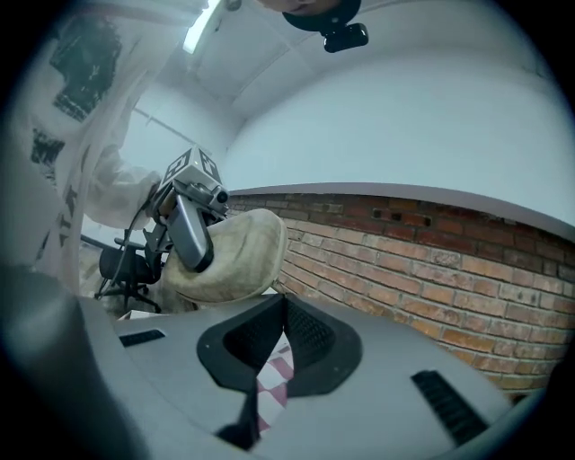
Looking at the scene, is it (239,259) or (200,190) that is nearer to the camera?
(239,259)

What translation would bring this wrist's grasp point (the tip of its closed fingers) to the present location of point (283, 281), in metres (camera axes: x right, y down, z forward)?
(-0.018, 0.220, 0.569)

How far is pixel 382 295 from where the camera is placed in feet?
1.268

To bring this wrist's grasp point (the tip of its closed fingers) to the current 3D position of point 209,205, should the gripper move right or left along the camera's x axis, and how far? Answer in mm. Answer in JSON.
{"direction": "left", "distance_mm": 107}

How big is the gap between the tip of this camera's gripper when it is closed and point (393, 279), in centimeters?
47.2

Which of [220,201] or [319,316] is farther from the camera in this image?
[220,201]

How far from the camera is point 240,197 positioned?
1.363 m

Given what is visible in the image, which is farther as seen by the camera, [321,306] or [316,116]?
[316,116]

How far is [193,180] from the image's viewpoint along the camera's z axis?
0.156 m

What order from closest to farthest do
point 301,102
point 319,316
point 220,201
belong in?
point 319,316 < point 220,201 < point 301,102

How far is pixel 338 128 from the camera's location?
22.44 inches

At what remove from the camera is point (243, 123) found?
1948 mm

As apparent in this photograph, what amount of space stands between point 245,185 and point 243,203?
255mm

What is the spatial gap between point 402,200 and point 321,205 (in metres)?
0.368

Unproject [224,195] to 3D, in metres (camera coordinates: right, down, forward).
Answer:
(-0.099, -0.052, 0.195)

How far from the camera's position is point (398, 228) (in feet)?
1.371

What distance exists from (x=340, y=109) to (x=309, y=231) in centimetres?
72.9

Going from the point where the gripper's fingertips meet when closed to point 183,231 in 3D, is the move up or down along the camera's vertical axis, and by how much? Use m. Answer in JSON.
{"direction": "up", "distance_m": 0.051}

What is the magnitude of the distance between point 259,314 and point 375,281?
492 mm

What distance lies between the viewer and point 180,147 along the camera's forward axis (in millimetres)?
1469

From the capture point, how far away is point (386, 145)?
38.9 centimetres

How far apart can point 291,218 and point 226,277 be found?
70.4 cm

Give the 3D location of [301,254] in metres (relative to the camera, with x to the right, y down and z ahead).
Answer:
(0.065, 0.127, 0.660)

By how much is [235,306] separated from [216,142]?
8.127 feet

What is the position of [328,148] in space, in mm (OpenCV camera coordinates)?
(189, -379, 572)

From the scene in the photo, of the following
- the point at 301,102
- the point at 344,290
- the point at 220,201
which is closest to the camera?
the point at 220,201

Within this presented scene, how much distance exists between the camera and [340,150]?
20.52 inches
